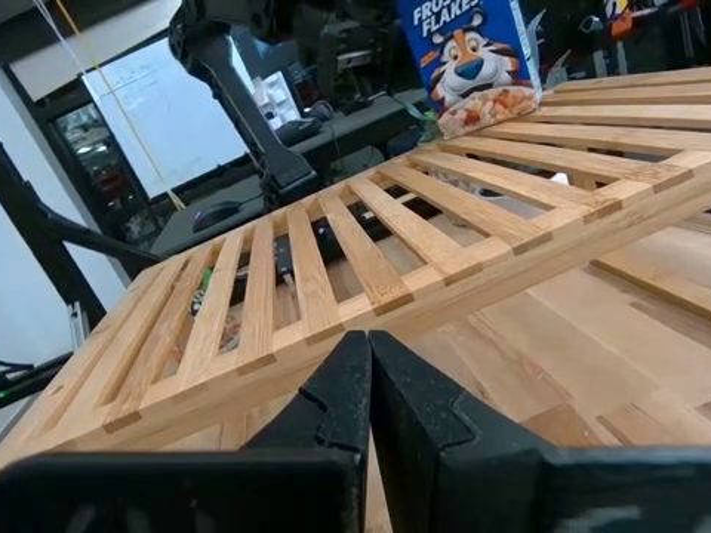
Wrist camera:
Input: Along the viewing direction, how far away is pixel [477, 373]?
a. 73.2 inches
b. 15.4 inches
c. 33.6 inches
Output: b
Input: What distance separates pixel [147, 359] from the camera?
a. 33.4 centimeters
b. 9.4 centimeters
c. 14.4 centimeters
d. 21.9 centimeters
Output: d
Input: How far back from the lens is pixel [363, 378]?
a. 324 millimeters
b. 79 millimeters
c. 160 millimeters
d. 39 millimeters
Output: b
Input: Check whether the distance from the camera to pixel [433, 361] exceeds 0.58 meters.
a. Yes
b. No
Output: b
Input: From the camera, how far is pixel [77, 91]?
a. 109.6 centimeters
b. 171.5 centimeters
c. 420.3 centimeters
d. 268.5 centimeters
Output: d
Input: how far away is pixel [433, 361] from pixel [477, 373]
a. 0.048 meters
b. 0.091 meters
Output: a
